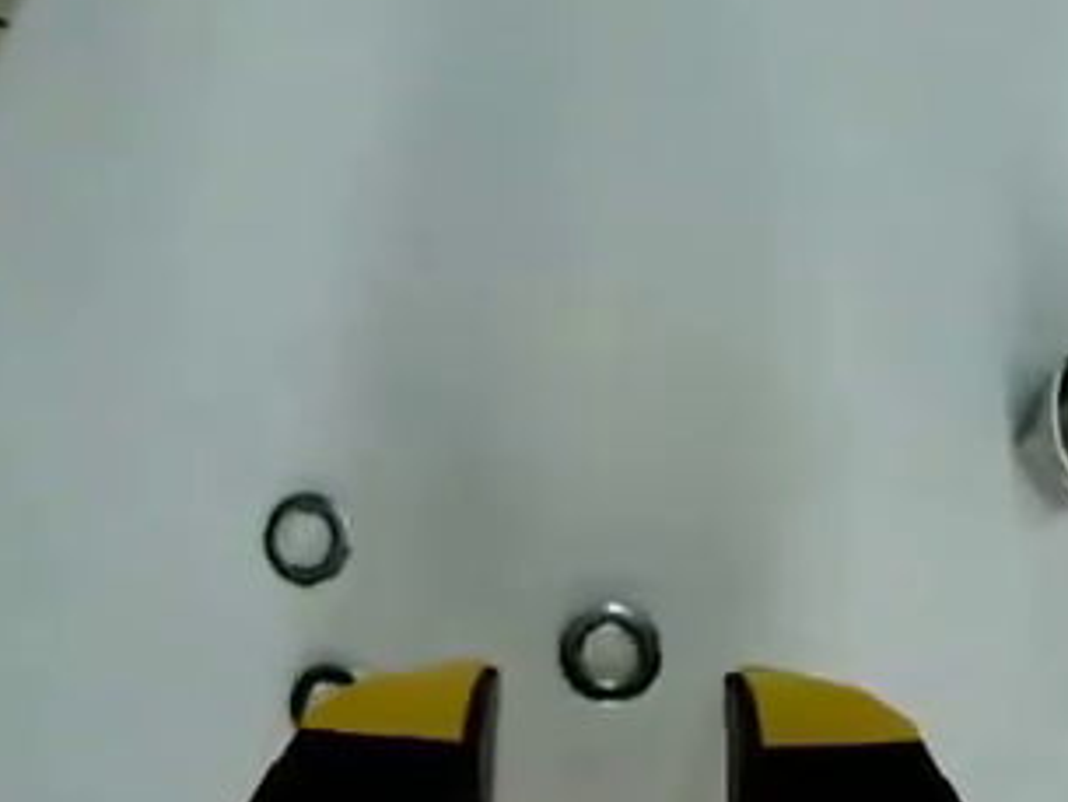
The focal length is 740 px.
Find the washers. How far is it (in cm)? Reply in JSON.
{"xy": [614, 656], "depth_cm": 13.3}
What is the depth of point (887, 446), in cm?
14.4
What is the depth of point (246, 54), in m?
0.178
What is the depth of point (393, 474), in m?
0.144
